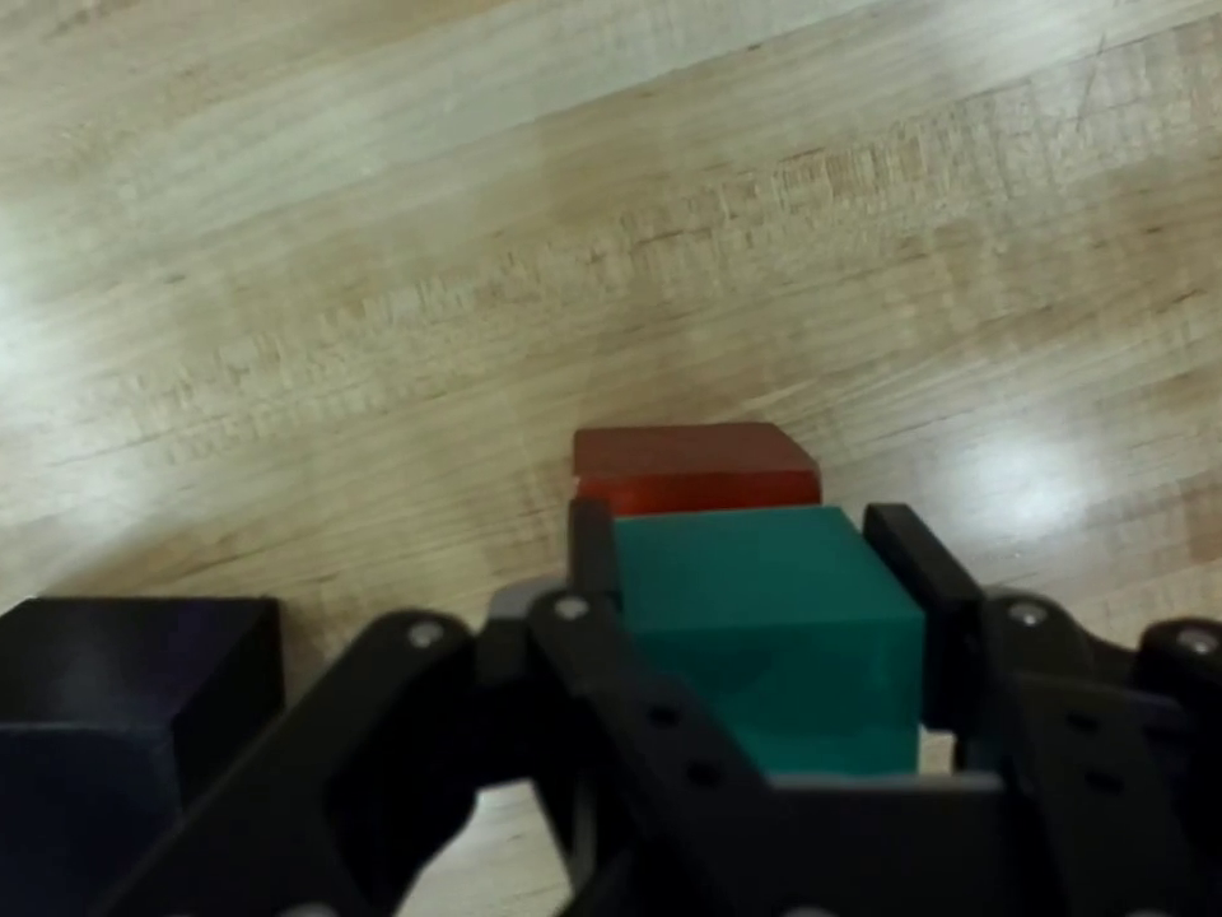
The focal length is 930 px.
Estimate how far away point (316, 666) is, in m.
0.25
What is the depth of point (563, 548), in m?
0.24
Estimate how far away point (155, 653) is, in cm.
21.1
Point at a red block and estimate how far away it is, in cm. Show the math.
Location: (719, 466)
Endpoints: (575, 473), (816, 464)
Size in the image = sqrt((816 - 575)^2 + (473 - 464)^2) = 241 px
Real size: about 5.0 cm
Distance from the camera = focal length * real size / size in the image = 930 * 5.0 / 241 = 19.3 cm
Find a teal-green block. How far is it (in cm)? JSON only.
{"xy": [770, 613], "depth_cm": 13.8}
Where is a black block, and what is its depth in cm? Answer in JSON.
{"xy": [35, 753], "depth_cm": 18.1}
